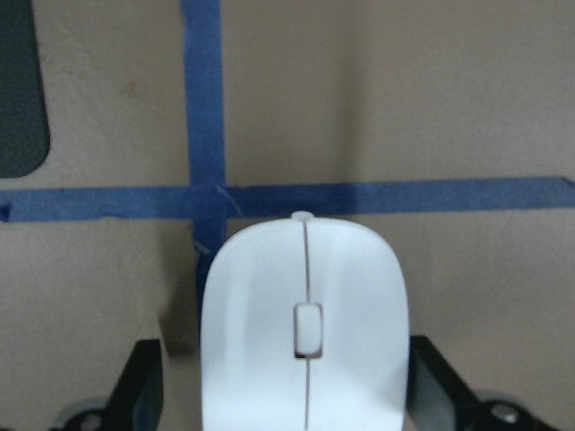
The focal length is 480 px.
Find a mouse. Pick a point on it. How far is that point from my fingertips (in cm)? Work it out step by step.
Where the fingertips would meet: pixel (279, 355), depth ≈ 16.0 cm
Mouse: pixel (305, 336), depth ≈ 12.7 cm
Forward = object depth - fingertip depth = 12.7 - 16.0 = -3.3 cm
Right of the fingertips ≈ 0.4 cm
Down from the fingertips ≈ -1.7 cm
Total distance = sqrt(forward^2 + right^2 + down^2) = sqrt((-3.3)^2 + 0.4^2 + (-1.7)^2) = 3.7 cm
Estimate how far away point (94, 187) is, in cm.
13.6
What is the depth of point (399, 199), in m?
0.141
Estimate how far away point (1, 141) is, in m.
0.130
